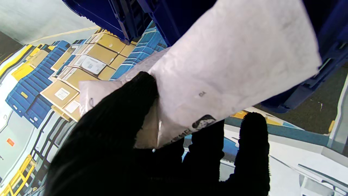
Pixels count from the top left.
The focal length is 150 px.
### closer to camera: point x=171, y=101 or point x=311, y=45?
point x=311, y=45

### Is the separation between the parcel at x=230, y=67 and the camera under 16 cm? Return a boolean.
true

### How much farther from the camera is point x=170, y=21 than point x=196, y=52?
approximately 11.7 cm

